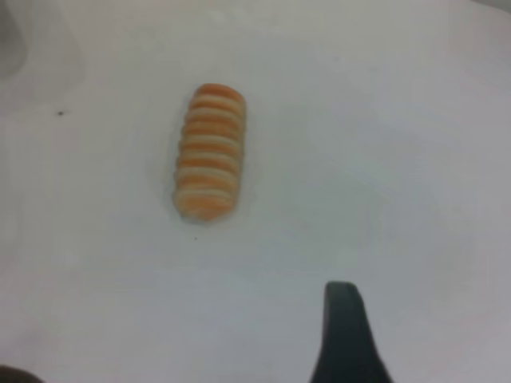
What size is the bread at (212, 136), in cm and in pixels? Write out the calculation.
True size ~ 14.2 cm
Edge pixels: (202, 221), (219, 84)
Size in pixels = sqrt((219 - 202)**2 + (221 - 84)**2) = 138 px
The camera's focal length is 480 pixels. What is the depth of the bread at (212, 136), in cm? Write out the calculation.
Distance = focal length * true size / size in pixels = 480 * 14.2 / 138 = 49.4 cm
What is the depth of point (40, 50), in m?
0.520
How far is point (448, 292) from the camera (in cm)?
47.5
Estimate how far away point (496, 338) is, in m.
0.462
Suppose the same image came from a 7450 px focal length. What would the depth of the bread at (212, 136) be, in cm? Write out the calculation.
Distance = focal length * true size / size in pixels = 7450 * 14.2 / 138 = 766.6 cm
